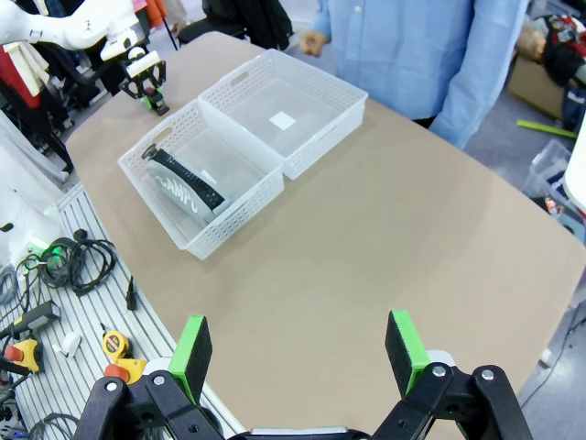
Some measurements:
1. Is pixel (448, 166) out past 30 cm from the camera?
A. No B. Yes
B. Yes
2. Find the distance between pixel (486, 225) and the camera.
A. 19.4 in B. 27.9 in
A. 19.4 in
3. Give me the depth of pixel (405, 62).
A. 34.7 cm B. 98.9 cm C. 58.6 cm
C. 58.6 cm
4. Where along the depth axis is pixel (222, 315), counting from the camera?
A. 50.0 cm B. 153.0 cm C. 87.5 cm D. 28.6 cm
A. 50.0 cm
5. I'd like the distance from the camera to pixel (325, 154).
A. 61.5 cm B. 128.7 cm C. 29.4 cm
A. 61.5 cm
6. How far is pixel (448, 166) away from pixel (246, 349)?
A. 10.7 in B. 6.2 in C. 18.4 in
C. 18.4 in
